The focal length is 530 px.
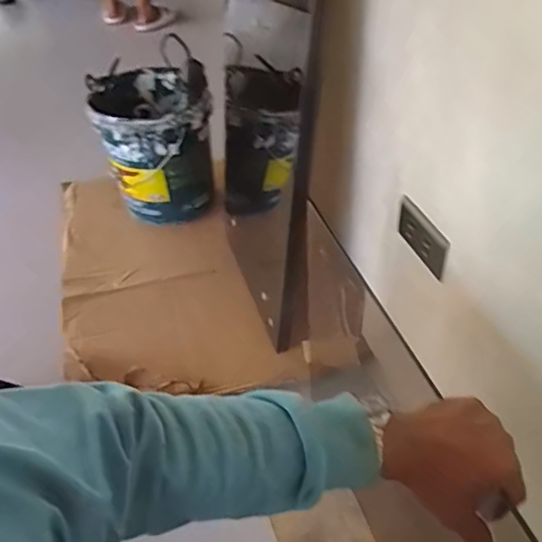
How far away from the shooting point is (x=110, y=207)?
1.62 metres

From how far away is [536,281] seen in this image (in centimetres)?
53.3

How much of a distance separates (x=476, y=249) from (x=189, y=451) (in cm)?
44.4

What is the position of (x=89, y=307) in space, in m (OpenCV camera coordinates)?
(-0.437, 0.091, 1.295)

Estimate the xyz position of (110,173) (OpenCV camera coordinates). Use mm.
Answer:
(-454, -270, 1553)

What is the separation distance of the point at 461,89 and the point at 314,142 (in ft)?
0.98

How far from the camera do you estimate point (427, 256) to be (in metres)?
0.74

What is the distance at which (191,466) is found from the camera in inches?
14.06

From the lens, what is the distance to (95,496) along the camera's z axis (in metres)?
0.29

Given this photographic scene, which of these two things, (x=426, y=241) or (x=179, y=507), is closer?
(x=179, y=507)

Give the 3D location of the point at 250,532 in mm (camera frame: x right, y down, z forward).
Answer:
(-36, 457, 885)

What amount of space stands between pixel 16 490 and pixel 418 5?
0.62 m

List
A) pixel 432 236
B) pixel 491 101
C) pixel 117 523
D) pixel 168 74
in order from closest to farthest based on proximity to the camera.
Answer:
pixel 117 523, pixel 491 101, pixel 432 236, pixel 168 74

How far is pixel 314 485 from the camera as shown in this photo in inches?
15.47

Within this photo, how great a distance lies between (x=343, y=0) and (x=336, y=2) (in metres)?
0.01

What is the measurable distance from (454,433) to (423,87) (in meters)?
0.43

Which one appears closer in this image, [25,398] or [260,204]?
[25,398]

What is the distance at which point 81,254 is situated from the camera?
4.834ft

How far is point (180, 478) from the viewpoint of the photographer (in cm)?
35.3

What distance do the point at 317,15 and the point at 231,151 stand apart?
69.2 cm

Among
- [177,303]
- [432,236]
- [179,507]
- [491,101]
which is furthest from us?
[177,303]

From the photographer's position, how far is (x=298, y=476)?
39.0cm

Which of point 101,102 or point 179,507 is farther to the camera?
point 101,102
